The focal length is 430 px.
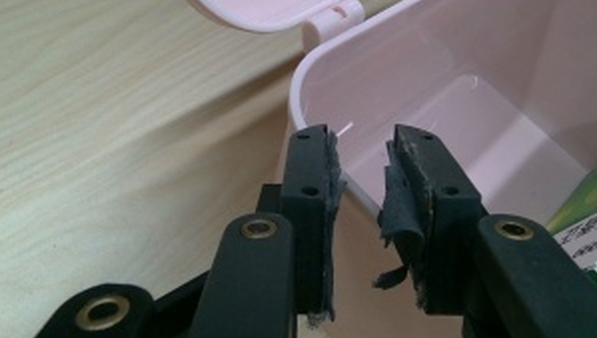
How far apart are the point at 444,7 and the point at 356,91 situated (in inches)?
1.97

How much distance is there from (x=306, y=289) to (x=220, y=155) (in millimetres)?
175

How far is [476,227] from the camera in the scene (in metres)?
0.07

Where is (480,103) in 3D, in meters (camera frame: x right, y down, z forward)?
(0.127, -0.046, 0.292)

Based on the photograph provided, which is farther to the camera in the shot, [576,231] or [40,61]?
[40,61]

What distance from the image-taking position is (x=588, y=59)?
241 millimetres

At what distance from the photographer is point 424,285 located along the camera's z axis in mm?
80

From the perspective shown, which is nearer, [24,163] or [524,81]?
[24,163]

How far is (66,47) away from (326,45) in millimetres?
216

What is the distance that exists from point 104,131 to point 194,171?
0.05 m

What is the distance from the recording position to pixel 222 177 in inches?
9.48

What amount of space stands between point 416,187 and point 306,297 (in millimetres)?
30

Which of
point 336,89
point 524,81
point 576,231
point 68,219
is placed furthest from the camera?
point 524,81

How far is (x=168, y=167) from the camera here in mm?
238

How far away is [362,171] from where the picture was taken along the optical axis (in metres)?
0.25

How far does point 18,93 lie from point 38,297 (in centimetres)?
11.4

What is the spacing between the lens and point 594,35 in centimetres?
23.0

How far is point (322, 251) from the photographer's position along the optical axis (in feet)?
0.26

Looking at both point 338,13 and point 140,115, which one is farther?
point 140,115

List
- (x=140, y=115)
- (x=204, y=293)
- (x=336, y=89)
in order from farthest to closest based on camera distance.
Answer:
(x=140, y=115) > (x=336, y=89) > (x=204, y=293)

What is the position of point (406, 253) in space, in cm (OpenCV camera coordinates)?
(2.0, 1.6, 8.2)

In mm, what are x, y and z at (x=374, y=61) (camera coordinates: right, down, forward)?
(29, -41, 159)

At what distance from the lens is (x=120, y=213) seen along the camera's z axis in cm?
22.3
